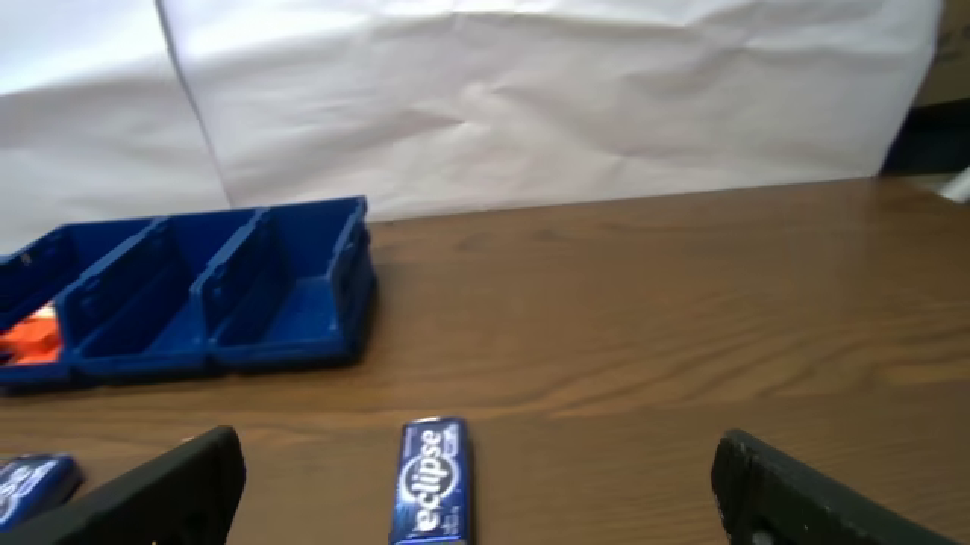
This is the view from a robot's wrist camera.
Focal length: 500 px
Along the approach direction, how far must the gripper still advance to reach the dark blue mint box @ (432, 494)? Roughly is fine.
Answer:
4 inches
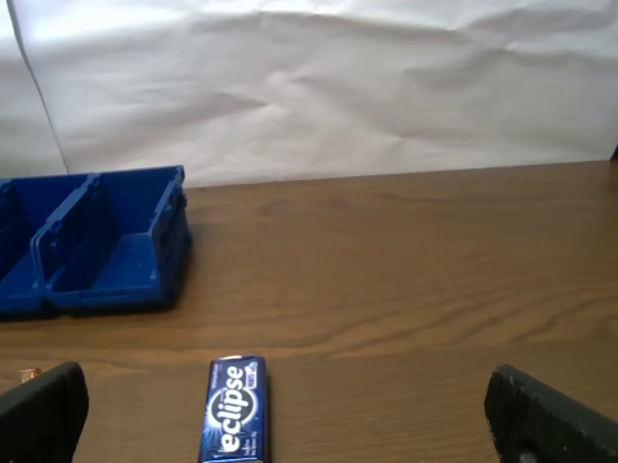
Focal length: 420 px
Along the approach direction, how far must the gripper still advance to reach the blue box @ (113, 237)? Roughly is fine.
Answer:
14 inches
